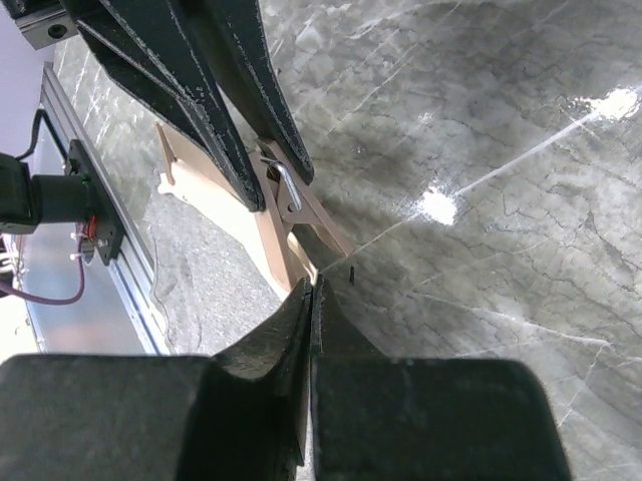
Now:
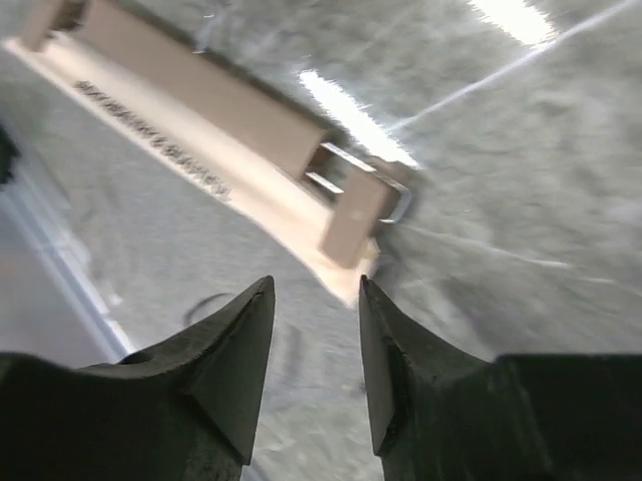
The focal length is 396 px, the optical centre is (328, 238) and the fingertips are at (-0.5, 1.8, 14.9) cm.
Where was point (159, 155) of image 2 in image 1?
[226, 243]
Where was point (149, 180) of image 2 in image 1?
[216, 263]
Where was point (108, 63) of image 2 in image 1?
[203, 178]
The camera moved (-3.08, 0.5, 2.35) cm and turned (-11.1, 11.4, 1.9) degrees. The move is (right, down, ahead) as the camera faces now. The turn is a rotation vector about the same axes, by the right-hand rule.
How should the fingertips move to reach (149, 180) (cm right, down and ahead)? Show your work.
Match in image 1: (216, 263)
Lens distortion: small
Without the rotation = (216, 263) rotated by (11.1, -11.4, -1.9) degrees = (123, 190)
Shift in x = 123 - 149 = -26 px
Pixels from centre = 123 - 328 = -205 px
Depth = (focal length * move right - pixels from centre * move ahead) / shift = (396 * (-3.08) - (-205) * 2.35) / (-26) = (-1219.68 - (-481.75)) / (-26) = -737.93 / (-26) = 28.4 cm
Right of the camera = (x - centre x) * depth / focal length = (149 - 328) * 28.4 / 396 = -12.8 cm
Down from the camera = (y - centre y) * depth / focal length = (180 - 238) * 28.4 / 396 = -4.2 cm
Offset = (right, down, depth) - fingertips = (-12.8, -4.2, 28.4) - (-0.5, 1.8, 14.9) = (-12.3, -6.0, 13.5) cm
Between the fingers? no
